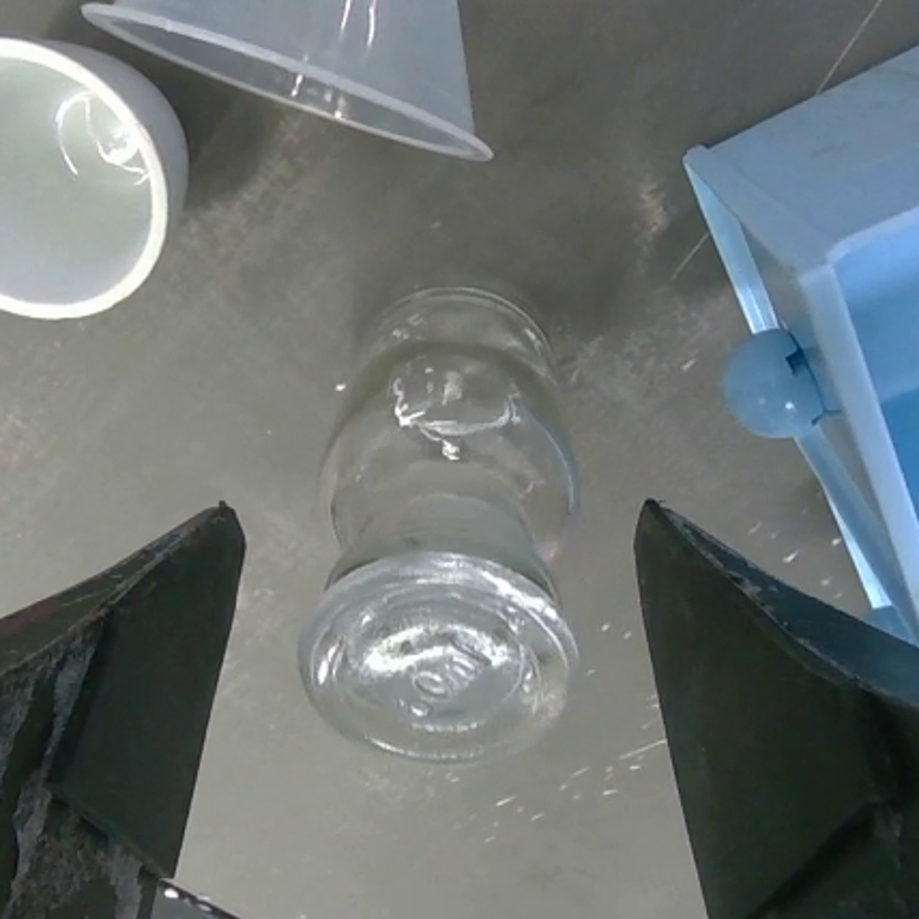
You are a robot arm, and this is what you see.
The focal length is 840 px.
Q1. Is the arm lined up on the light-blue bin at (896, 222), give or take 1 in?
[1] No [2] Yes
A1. [1] No

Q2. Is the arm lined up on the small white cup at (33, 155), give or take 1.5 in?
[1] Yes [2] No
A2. [2] No

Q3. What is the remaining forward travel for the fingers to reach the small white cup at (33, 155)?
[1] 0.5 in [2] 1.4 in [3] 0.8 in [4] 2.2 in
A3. [4] 2.2 in

